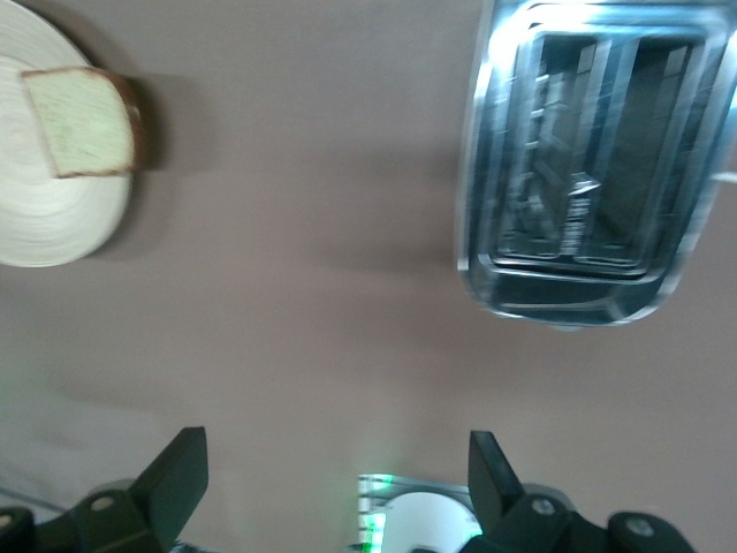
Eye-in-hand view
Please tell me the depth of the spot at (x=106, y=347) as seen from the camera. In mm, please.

671

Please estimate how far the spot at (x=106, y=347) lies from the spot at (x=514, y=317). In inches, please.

24.2

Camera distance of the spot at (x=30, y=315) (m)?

0.672

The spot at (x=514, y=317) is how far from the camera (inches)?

13.3

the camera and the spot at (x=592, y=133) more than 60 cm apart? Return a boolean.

False

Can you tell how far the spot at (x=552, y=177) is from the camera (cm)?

34.1

